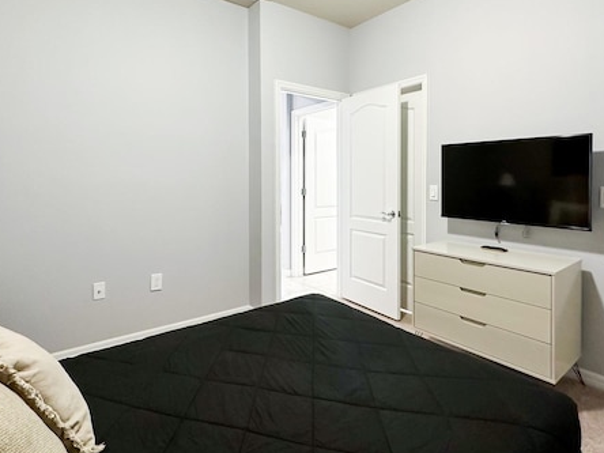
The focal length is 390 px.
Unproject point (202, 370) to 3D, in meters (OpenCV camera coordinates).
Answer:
(-0.35, 0.52, 1.46)

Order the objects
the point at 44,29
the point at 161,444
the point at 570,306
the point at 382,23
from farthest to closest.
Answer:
the point at 382,23 > the point at 44,29 > the point at 570,306 > the point at 161,444

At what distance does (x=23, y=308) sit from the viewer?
2.66 metres

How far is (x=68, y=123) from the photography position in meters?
2.72

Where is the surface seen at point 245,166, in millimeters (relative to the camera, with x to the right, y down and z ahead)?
(-489, -538, 3497)

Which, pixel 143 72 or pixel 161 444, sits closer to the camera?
pixel 161 444

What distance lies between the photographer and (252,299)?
3574mm

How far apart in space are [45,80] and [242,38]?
1.55 metres

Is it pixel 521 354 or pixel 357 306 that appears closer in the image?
pixel 521 354

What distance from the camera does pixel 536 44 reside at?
2.39 metres

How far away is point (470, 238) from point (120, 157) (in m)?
2.65

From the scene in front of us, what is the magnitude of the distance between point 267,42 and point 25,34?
65.7 inches

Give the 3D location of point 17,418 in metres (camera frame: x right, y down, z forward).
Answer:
(-0.54, 0.36, 0.81)

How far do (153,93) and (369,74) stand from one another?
192 cm

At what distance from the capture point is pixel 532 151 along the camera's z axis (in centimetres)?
234

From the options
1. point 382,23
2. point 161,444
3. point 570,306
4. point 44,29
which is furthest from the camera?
point 382,23

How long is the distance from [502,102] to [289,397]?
240 cm

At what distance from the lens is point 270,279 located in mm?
3449

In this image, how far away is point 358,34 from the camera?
3.72m

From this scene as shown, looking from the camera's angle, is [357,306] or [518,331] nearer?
[518,331]

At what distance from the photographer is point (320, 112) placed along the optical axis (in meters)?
4.74

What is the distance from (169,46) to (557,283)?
3.11 metres

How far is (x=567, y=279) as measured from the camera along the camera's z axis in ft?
6.96
